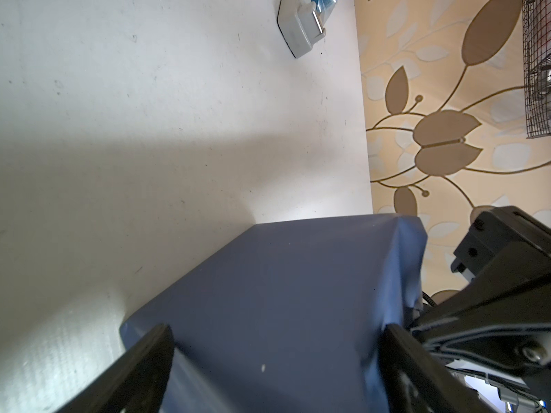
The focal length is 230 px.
how far between the point at (548, 278) and the point at (303, 145)
[inches]
Answer:
9.8
Check whether the point at (404, 123) lies at a greater depth than the point at (307, 246). True or false?
Answer:
True
What depth would a depth sensor at the camera report for the point at (548, 278) (inches)?
Answer:
5.2
Can you estimate how far the point at (404, 123) is from the point at (307, 246) (inches)?
Answer:
24.6
How far away from the viewer does the point at (460, 28) sit (inches)?
Answer:
20.9
Relative to the camera, is the point at (144, 219) nearer than the point at (303, 145)? True or false?
Answer:
True
depth of the point at (370, 21)
[inches]
Answer:
24.8
Can you estimate how far the point at (460, 28) is from the point at (144, 219) (inches)?
Answer:
29.8
